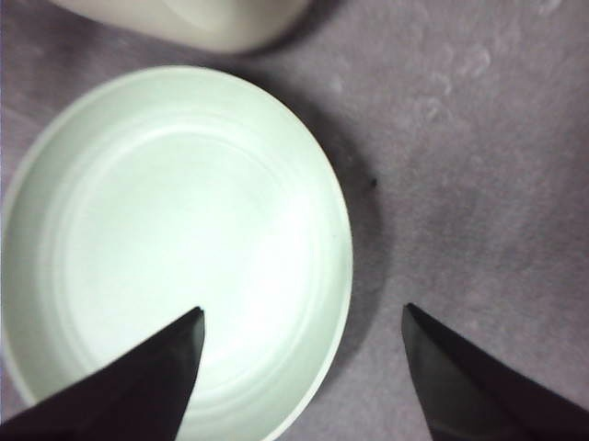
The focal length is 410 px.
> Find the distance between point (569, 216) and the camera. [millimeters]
Close to 183 millimeters.
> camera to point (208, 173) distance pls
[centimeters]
Looks like 22.8 centimeters.
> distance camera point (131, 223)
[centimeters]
Somewhere near 23.6 centimeters.
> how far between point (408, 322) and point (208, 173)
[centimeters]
They're about 14.9 centimeters apart.
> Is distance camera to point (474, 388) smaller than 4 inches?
Yes.
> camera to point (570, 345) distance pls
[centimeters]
Roughly 17.8 centimeters.
